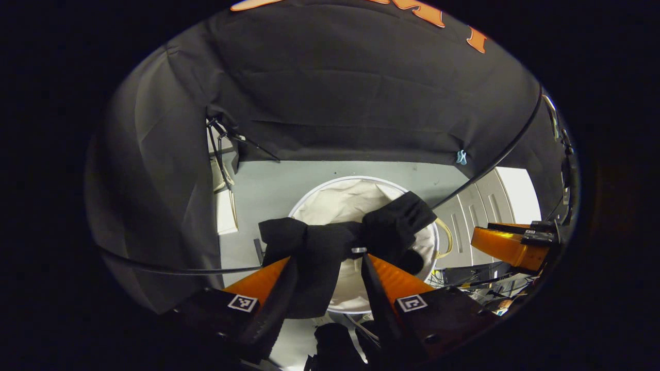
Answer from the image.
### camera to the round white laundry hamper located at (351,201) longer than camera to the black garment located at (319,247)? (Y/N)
Y

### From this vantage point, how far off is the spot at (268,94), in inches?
22.4 inches

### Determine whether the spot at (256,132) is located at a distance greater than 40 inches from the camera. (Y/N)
N

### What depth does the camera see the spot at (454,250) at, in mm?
564 millimetres

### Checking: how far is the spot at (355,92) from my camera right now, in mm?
595 millimetres

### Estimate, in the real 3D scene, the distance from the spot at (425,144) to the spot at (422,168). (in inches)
10.0 inches

